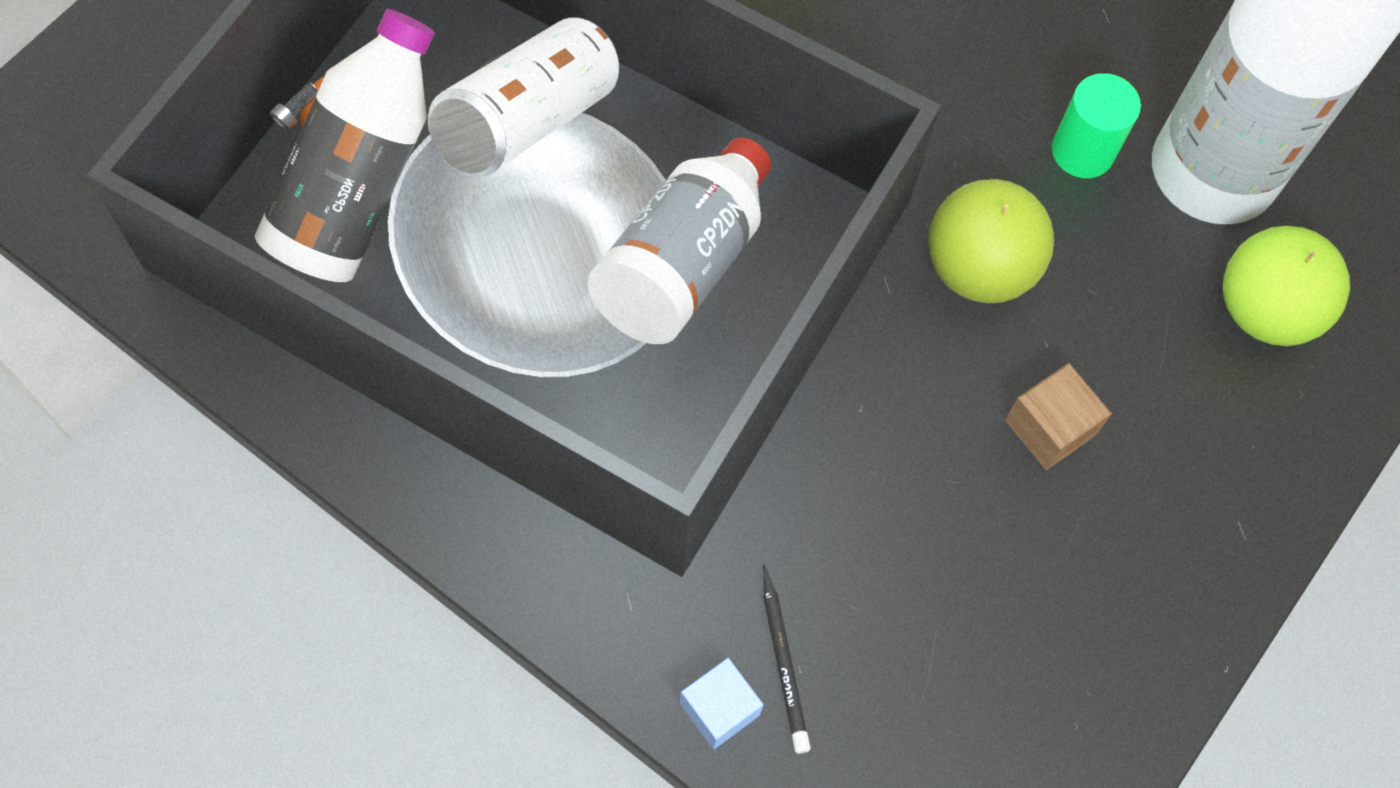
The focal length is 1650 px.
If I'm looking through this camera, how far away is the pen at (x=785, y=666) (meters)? The depth is 0.967 metres.
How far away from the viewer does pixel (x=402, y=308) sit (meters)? Depth: 1.051 metres.
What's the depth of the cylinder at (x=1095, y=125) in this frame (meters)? It's 1.055 metres away.
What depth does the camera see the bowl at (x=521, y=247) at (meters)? It's 1.021 metres away.
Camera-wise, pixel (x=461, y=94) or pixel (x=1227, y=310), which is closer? Looks like pixel (x=461, y=94).
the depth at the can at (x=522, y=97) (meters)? Close to 0.935 metres.
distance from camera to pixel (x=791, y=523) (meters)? I'd estimate 1.010 metres.
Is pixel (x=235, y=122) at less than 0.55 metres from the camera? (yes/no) No.
